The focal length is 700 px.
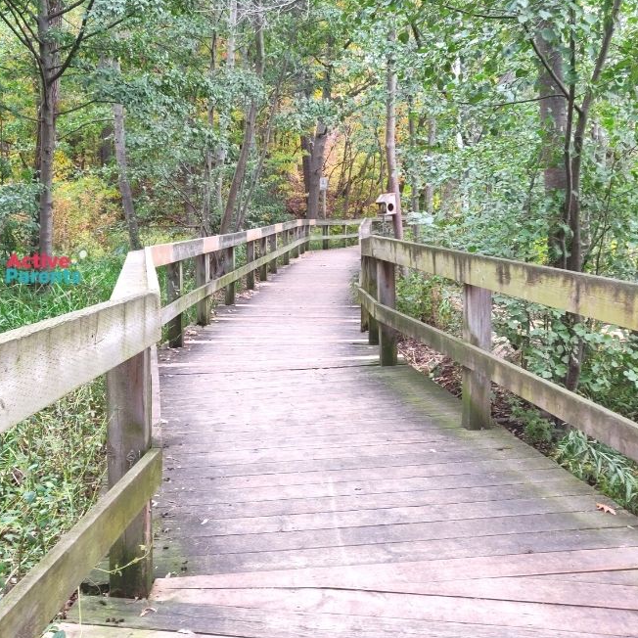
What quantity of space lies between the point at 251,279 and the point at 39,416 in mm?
7770

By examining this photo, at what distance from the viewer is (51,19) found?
8546mm

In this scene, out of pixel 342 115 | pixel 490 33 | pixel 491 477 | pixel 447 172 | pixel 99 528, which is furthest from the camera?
pixel 342 115

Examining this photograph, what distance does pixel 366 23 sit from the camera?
24.6ft

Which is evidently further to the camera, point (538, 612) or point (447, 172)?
point (447, 172)

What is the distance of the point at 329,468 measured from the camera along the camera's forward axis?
3695mm

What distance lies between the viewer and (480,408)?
167 inches

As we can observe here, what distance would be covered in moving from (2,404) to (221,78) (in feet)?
35.4

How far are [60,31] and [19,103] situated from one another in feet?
17.4

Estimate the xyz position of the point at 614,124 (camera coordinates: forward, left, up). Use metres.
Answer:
(4.71, -1.97, 1.30)

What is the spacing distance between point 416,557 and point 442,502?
54 cm

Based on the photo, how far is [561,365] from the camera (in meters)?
5.09

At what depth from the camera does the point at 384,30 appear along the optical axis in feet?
31.0

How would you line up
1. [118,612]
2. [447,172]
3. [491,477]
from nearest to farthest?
1. [118,612]
2. [491,477]
3. [447,172]

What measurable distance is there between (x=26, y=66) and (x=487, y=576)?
32.7 ft

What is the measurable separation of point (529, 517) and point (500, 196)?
123 inches

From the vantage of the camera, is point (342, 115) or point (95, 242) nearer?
point (342, 115)

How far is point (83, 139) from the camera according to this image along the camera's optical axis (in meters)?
22.7

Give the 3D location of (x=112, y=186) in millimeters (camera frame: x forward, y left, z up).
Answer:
(20359, 6106, 3910)

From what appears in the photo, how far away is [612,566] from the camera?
262 centimetres

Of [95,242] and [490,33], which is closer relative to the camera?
[490,33]

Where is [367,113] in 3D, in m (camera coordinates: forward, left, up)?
(19.17, -1.33, 5.63)

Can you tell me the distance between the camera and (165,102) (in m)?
8.98
